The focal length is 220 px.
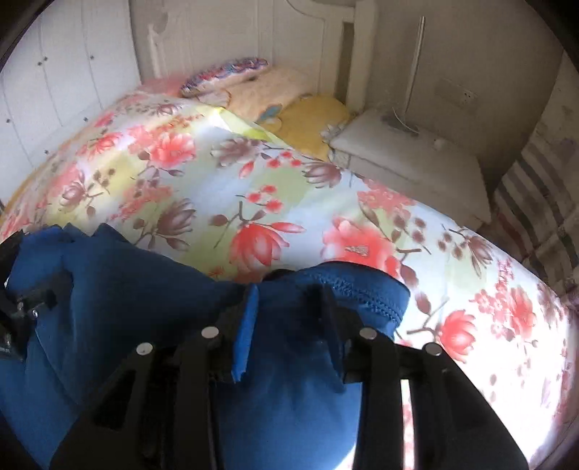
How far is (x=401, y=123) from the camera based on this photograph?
662mm

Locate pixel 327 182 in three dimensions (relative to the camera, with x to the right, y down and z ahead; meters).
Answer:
(0.044, -0.063, 0.247)

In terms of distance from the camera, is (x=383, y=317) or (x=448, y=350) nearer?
(x=383, y=317)

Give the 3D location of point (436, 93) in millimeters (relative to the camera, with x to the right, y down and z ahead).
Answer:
(543, -531, 551)

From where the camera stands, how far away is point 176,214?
217 mm

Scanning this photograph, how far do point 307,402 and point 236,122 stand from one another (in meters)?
0.376

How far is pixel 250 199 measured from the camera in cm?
22.9

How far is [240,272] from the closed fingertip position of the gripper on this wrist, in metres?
0.066

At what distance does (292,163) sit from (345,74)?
717 millimetres

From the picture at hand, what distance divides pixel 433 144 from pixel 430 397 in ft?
2.662

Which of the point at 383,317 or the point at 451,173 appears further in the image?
the point at 451,173

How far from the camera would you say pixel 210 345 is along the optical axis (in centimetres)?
6.8

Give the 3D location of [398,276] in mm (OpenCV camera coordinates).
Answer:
(98, 34, 179)

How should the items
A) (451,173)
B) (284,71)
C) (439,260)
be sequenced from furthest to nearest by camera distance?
(284,71) > (451,173) > (439,260)

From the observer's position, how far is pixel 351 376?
6.3 centimetres

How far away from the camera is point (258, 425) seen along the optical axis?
0.231ft

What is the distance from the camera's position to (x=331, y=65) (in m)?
0.675

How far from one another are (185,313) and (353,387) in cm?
9.8

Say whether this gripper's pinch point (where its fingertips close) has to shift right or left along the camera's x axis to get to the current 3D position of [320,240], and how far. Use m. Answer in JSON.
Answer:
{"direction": "right", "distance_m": 0.028}

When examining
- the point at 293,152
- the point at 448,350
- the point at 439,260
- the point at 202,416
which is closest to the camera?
the point at 202,416

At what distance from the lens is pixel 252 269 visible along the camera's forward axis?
183mm

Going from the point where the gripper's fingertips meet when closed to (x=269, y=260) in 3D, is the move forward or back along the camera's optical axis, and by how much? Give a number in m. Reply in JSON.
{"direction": "forward", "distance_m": 0.059}

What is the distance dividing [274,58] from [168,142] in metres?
0.813

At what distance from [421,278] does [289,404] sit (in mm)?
160

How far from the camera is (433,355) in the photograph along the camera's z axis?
0.198 ft

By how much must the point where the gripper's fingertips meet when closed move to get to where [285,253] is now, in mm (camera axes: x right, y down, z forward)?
(-4, -23, 63)

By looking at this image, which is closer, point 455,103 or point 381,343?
point 381,343
